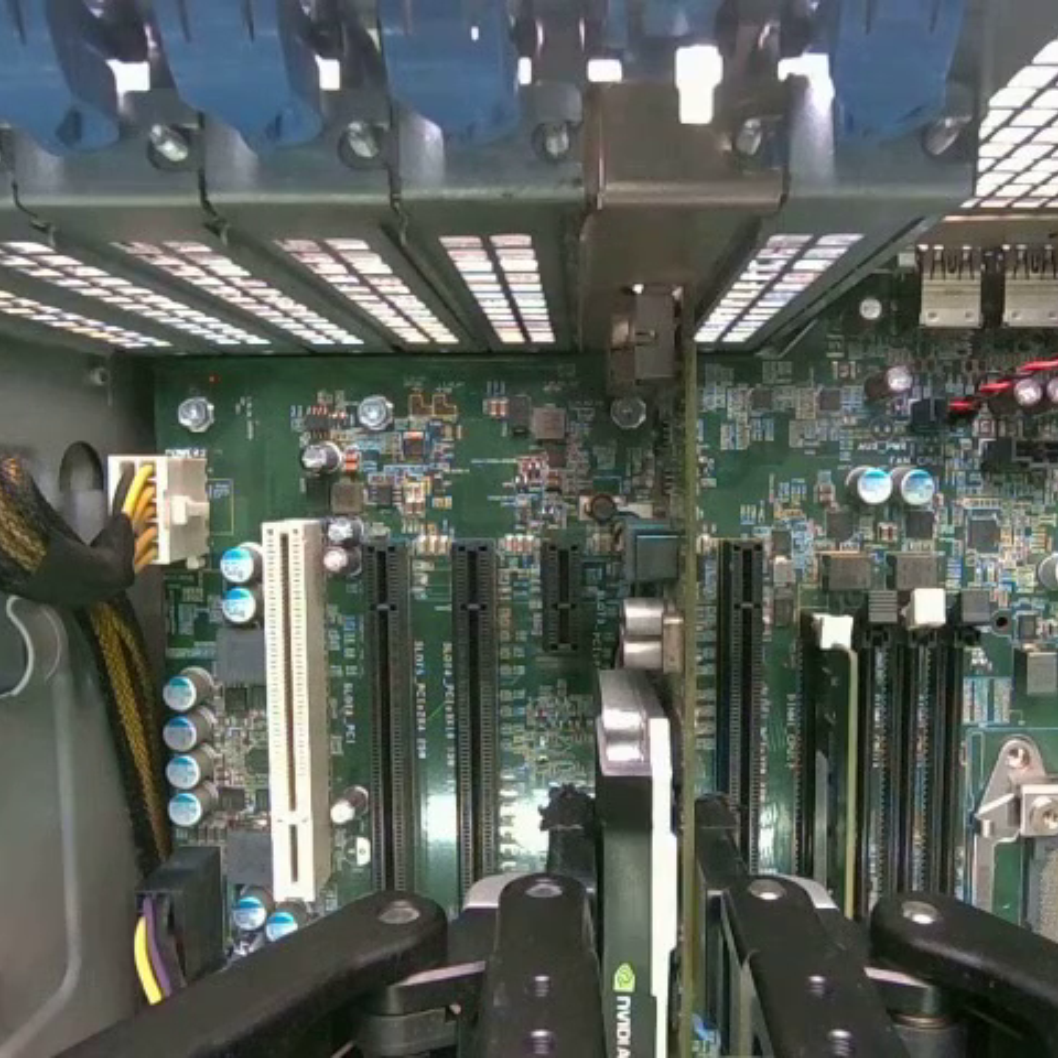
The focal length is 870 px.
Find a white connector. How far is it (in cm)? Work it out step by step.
Position in the image: (179, 474)
Edge pixels: (158, 455), (158, 563)
Apparent size = 563 - 455 = 108 px
Actual size ≈ 2.3 cm
Distance from the camera = focal length · actual size / apparent size = 870 · 2.3 / 108 = 18.5 cm
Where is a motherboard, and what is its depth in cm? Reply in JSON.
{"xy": [997, 666], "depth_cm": 20.6}
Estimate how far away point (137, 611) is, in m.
0.19
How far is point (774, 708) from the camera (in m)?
0.21
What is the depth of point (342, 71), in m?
0.09
